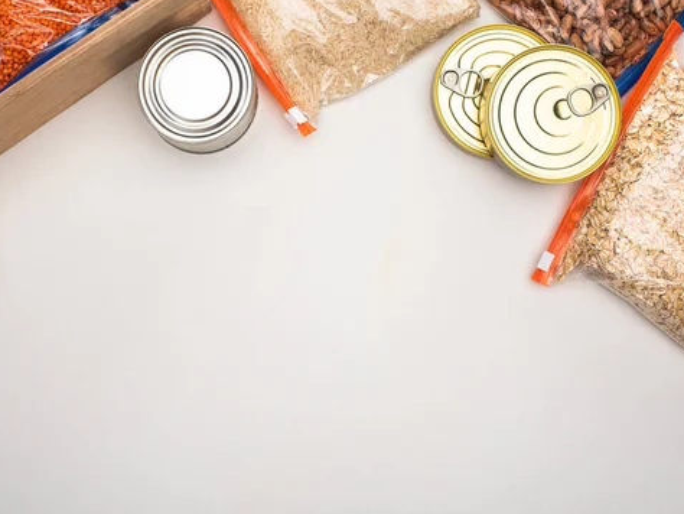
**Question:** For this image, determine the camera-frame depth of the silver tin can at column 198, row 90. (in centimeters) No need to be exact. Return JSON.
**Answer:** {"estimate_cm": 71}

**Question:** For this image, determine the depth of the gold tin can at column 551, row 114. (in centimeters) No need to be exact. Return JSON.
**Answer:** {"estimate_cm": 70}

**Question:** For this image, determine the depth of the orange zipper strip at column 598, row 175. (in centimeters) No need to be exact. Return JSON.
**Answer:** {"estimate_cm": 71}

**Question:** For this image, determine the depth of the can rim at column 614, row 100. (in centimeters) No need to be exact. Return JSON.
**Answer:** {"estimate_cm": 69}

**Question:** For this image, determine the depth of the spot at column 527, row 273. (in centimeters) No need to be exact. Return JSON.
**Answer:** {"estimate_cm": 74}

